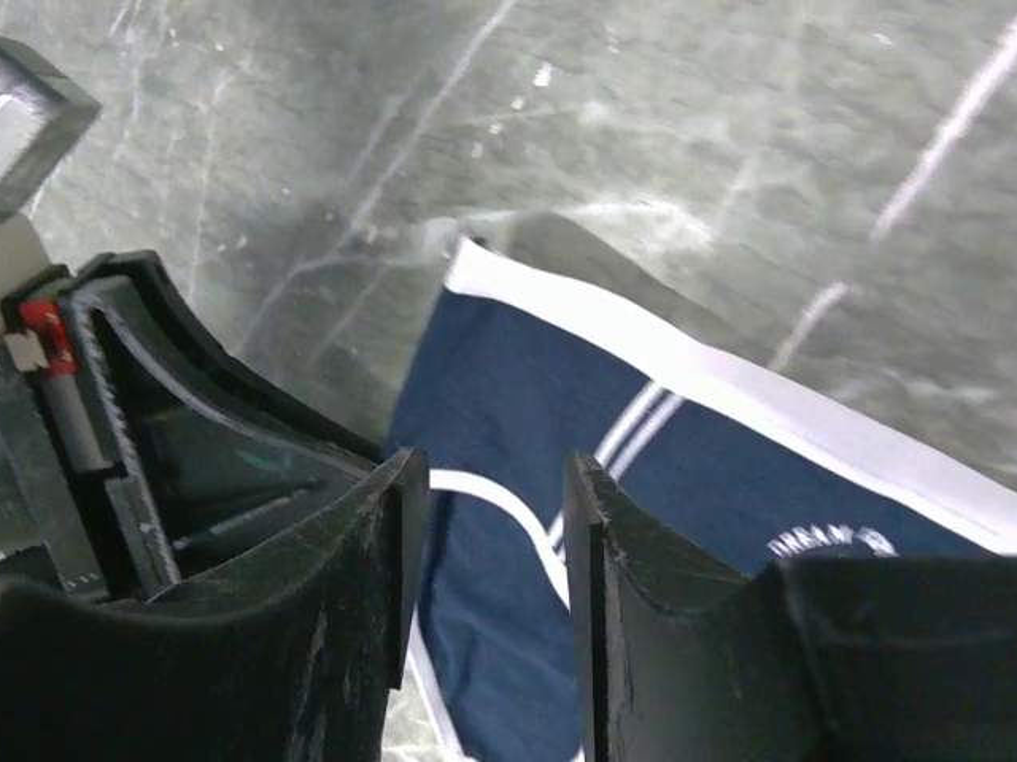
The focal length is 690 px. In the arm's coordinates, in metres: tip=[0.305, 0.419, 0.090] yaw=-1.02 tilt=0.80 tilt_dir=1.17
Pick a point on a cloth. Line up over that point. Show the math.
Cloth: pixel (553, 372)
Where the gripper would land: (624, 390)
Offset right in the image ≈ -0.024 m
Offset up in the image ≈ 0.003 m
Image right, in the arm's axes = (cos(yaw), sin(yaw)) = (cos(-1.02), sin(-1.02)) = (0.523, -0.852)
Image up, in the arm's axes = (-sin(yaw), cos(yaw)) = (0.852, 0.523)
Move = offset right · image right + offset up · image up = -0.024 · (0.523, -0.852) + 0.003 · (0.852, 0.523) = (-0.010, 0.022) m
New position = tip + move = (0.305, 0.419) + (-0.010, 0.022) = (0.295, 0.441) m
Length of the move = √((-0.010)² + 0.022²) = 0.024 m
Lined up before the move (within 0.02 m)? 0.024 ≥ 0.02, so no
